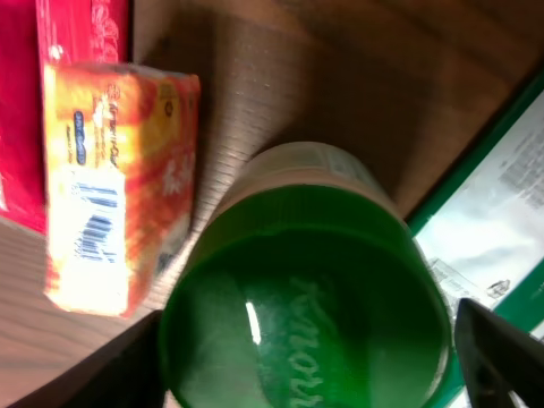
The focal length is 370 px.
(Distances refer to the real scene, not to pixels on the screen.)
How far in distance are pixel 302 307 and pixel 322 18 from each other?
106 mm

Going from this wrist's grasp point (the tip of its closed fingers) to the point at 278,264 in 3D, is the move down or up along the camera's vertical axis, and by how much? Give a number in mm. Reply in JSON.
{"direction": "up", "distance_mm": 23}

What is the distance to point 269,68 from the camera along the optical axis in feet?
0.459

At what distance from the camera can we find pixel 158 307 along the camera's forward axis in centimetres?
18.0

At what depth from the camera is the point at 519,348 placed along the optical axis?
0.064 m

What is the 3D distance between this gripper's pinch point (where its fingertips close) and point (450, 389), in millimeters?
116

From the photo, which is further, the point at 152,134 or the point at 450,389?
the point at 450,389

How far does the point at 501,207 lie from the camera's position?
0.139m

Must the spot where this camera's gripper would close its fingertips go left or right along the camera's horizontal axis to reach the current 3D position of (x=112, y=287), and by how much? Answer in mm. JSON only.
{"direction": "left", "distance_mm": 56}

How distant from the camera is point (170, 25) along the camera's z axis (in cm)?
13.8

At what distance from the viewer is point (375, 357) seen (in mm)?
77

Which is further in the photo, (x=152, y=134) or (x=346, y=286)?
(x=152, y=134)

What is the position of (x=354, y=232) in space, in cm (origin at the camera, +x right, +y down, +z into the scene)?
(1.6, 0.5, 6.9)

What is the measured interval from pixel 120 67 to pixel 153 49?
0.038m

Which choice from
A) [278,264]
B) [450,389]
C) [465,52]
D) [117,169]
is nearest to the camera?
[278,264]

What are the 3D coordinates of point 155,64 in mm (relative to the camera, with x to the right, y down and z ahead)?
(-44, -53, 143)

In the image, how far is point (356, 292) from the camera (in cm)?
7.2

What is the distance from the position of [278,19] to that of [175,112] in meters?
0.053

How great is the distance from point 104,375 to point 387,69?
12.9cm

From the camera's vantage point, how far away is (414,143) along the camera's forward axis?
14.4 centimetres

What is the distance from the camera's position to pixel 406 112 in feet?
0.461

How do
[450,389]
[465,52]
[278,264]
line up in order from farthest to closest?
[450,389], [465,52], [278,264]

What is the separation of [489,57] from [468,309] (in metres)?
0.100

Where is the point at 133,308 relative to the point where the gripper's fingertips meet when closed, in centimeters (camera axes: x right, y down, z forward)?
(-5.2, -0.1, 2.8)

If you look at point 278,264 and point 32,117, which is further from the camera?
point 32,117

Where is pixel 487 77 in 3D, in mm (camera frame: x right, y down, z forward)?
(83, -49, 133)

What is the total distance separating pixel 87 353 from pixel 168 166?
0.426 feet
